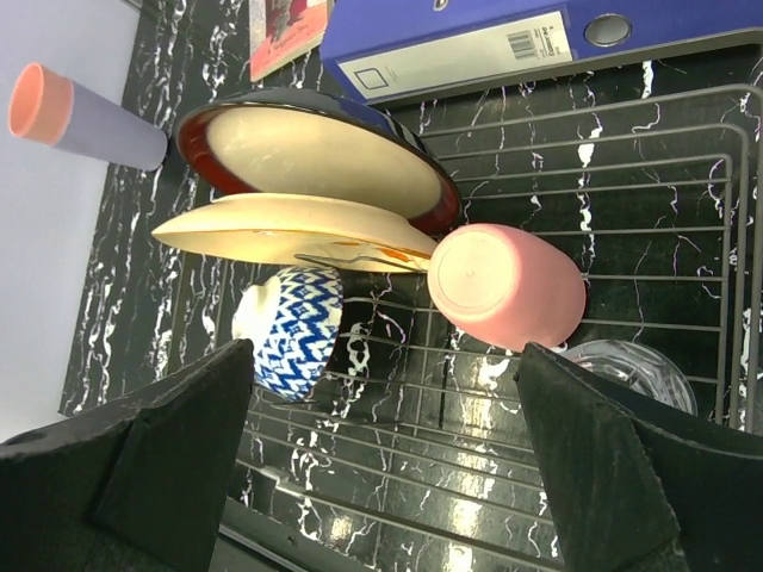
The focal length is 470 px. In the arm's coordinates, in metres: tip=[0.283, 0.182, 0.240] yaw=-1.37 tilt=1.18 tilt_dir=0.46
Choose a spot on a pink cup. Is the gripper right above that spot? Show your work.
Pink cup: pixel (513, 291)
Where the gripper would land: (555, 377)
Error right in the image ≈ 0.015 m (as if seen from straight overhead; perspective puts the point's pixel left of the landing spot)
Error up in the image ≈ 0.037 m
Image right, in the arm's axes = (cos(yaw), sin(yaw)) = (cos(-1.37), sin(-1.37)) = (0.199, -0.980)
Image up, in the arm's axes = (-sin(yaw), cos(yaw)) = (0.980, 0.199)
Move = error right × image right + error up × image up = 0.015 × (0.199, -0.980) + 0.037 × (0.980, 0.199) = (0.039, -0.007) m
New position = tip + move = (0.283, 0.182) + (0.039, -0.007) = (0.322, 0.175) m
Distance to move = √(0.039² + (-0.007)²) = 0.040 m
Lined up (within 0.02 m)? 0.040 ≥ 0.02, so no
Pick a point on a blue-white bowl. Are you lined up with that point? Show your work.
Blue-white bowl: pixel (290, 316)
Where the gripper would land: (555, 377)
Error right in the image ≈ -0.159 m
Error up in the image ≈ 0.047 m
Image right, in the arm's axes = (cos(yaw), sin(yaw)) = (cos(-1.37), sin(-1.37)) = (0.199, -0.980)
Image up, in the arm's axes = (-sin(yaw), cos(yaw)) = (0.980, 0.199)
Move = error right × image right + error up × image up = -0.159 × (0.199, -0.980) + 0.047 × (0.980, 0.199) = (0.014, 0.165) m
New position = tip + move = (0.283, 0.182) + (0.014, 0.165) = (0.297, 0.347) m
Distance to move = √(0.014² + 0.165²) = 0.166 m
Lined up (within 0.02 m)? 0.166 ≥ 0.02, so no
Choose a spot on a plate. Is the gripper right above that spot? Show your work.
Plate: pixel (279, 140)
Where the gripper would land: (555, 377)
Error right in the image ≈ -0.117 m
Error up in the image ≈ 0.147 m
Image right, in the arm's axes = (cos(yaw), sin(yaw)) = (cos(-1.37), sin(-1.37)) = (0.199, -0.980)
Image up, in the arm's axes = (-sin(yaw), cos(yaw)) = (0.980, 0.199)
Move = error right × image right + error up × image up = -0.117 × (0.199, -0.980) + 0.147 × (0.980, 0.199) = (0.121, 0.144) m
New position = tip + move = (0.283, 0.182) + (0.121, 0.144) = (0.404, 0.326) m
Distance to move = √(0.121² + 0.144²) = 0.188 m
Lined up (within 0.02 m)? 0.188 ≥ 0.02, so no
